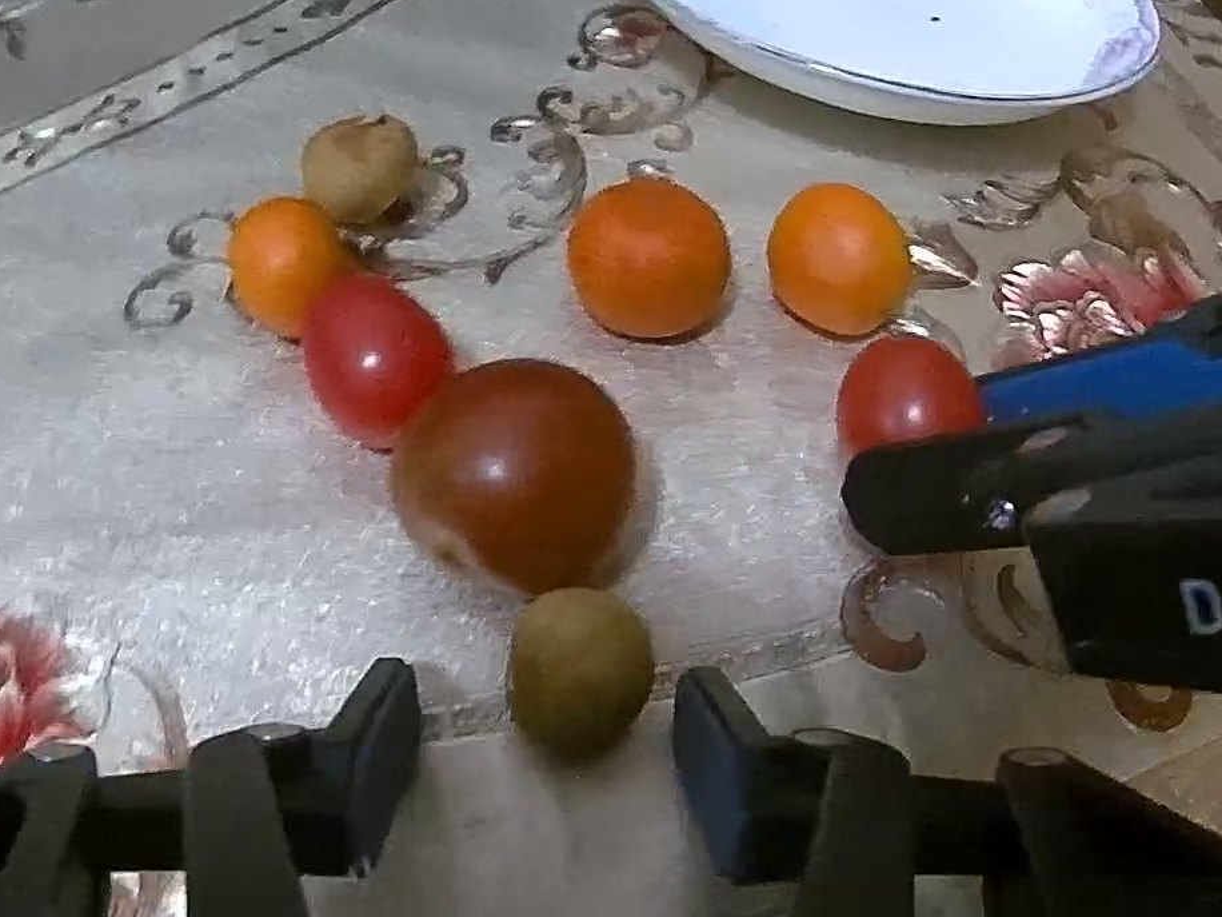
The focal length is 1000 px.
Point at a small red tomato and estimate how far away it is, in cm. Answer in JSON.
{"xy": [372, 345], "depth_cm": 18.0}
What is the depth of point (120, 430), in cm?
19.7
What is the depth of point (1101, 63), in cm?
24.7
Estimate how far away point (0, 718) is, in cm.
15.8
